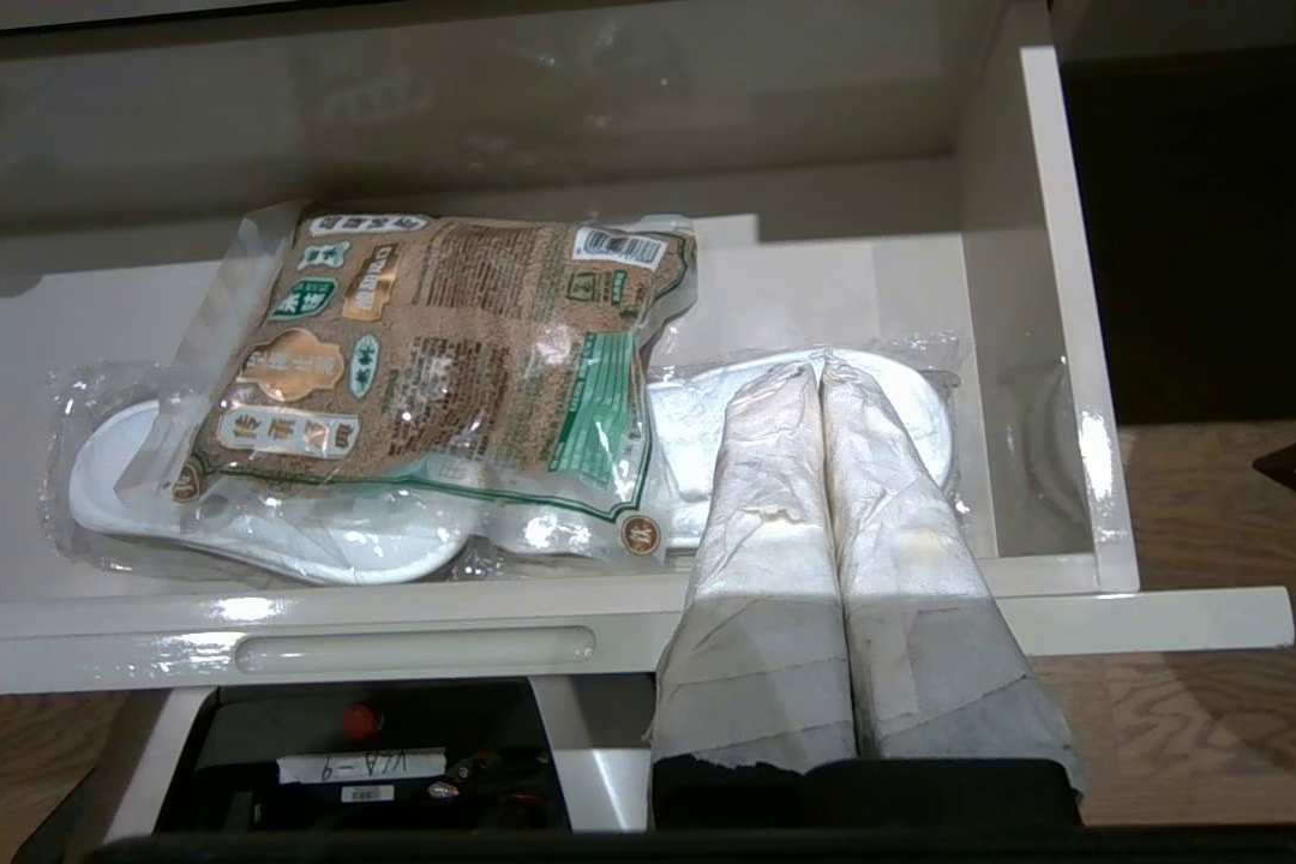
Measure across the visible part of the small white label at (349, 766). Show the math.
Real size ≈ 13.3 cm
Edge pixels: (279, 770), (445, 762)
Size in the image = √((445 − 279)² + (770 − 762)²) = 166 px
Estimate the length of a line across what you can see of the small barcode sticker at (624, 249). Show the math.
Real size ≈ 5.3 cm
Edge pixels: (575, 243), (662, 255)
Size in the image = √((662 − 575)² + (255 − 243)²) = 88 px
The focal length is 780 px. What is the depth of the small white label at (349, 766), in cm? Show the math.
Distance = focal length × real size ÷ size in the image = 780 × 13.3 ÷ 166 = 62.5 cm
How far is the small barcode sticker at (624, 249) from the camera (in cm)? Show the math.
Distance = focal length × real size ÷ size in the image = 780 × 5.3 ÷ 88 = 47.0 cm
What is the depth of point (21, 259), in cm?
53.4
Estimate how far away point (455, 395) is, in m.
0.441
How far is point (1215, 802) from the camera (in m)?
0.804
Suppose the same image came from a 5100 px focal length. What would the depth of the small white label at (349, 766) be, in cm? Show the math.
Distance = focal length × real size ÷ size in the image = 5100 × 13.3 ÷ 166 = 408.6 cm
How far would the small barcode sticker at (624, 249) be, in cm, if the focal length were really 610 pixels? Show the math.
Distance = focal length × real size ÷ size in the image = 610 × 5.3 ÷ 88 = 36.7 cm
